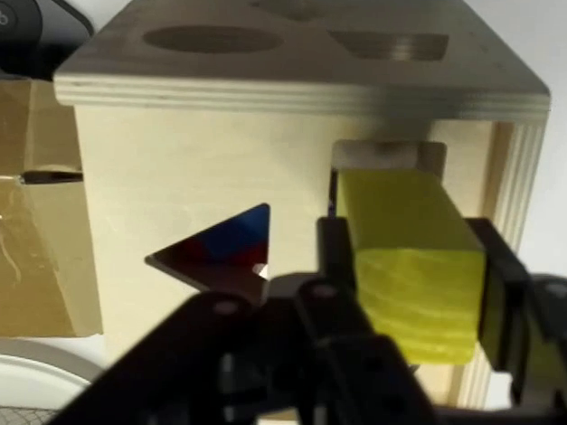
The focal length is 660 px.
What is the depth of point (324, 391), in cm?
10.1
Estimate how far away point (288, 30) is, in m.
0.24
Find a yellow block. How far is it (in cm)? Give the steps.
Position in the image: (420, 259)
Edge pixels: (357, 278), (481, 248)
Span in the image = √((481 − 357)² + (278 − 248)²) = 128 px
Actual span ≈ 2.9 cm
Distance = focal length × actual span ÷ span in the image = 660 × 2.9 ÷ 128 = 15.0 cm
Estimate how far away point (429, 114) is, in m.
0.19
